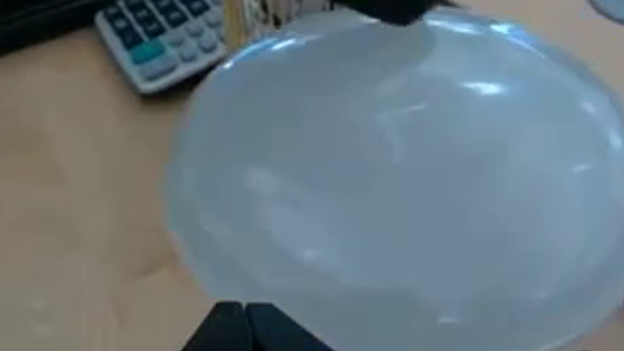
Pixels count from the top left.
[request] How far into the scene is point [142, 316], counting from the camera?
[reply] 31.3 cm
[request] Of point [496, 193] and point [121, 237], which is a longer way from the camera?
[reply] point [121, 237]
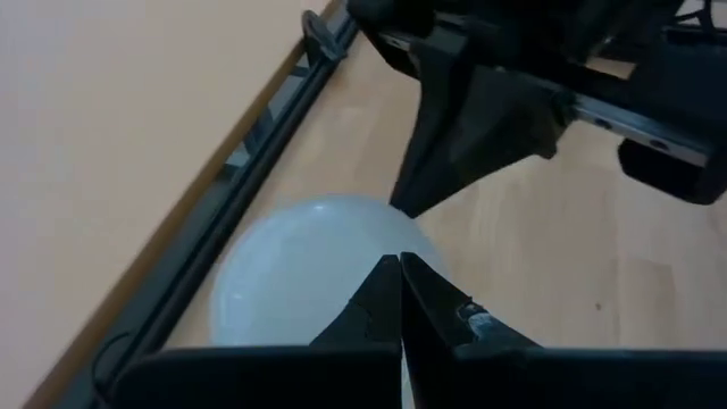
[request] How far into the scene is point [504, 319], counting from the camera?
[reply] 30.1 cm
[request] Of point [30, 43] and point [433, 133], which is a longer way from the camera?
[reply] point [30, 43]
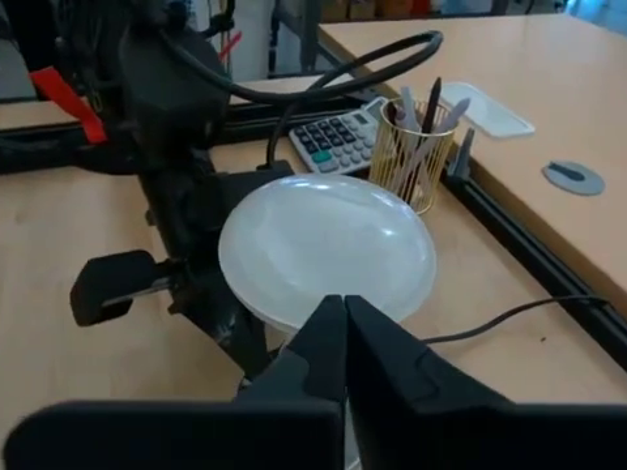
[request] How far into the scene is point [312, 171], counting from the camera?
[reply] 50.9 cm
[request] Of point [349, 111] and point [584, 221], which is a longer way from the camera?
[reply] point [349, 111]
